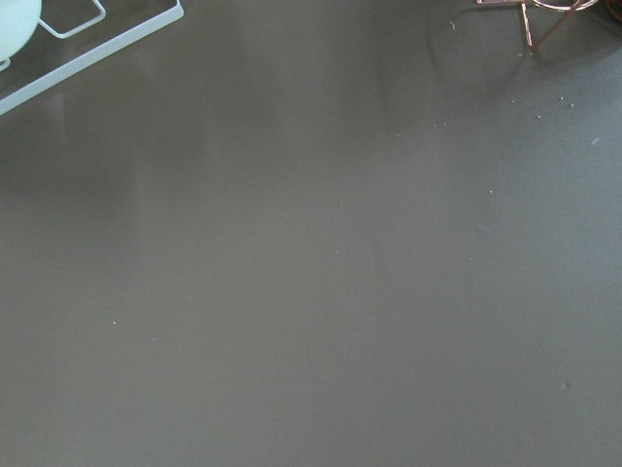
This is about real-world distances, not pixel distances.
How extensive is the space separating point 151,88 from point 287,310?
21.8cm

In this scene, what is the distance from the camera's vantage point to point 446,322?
1.180 ft

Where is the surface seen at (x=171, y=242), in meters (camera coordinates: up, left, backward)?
(-0.005, 0.113, -0.366)

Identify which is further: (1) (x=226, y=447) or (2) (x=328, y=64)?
(2) (x=328, y=64)

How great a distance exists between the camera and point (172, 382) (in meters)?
0.355

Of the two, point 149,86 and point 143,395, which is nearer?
point 143,395

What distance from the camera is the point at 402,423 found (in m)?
0.352

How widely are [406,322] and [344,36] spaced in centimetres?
24.5

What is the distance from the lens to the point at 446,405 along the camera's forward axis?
0.353 m

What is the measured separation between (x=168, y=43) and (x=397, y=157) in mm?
217

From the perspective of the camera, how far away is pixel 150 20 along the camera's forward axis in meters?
0.380

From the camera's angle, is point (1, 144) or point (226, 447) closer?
point (226, 447)

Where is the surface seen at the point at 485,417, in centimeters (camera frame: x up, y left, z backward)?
(-14.1, -13.5, -35.1)

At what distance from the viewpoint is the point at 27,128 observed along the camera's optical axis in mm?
376

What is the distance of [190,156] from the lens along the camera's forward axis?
14.72 inches

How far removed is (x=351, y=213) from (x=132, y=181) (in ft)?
0.595

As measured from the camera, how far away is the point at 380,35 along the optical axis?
38.6cm

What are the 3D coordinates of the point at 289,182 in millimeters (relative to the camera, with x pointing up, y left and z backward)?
(44, 18, -372)

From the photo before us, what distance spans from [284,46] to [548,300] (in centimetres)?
30.1

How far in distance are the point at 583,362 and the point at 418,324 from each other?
132mm

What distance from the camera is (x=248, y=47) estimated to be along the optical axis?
15.12 inches
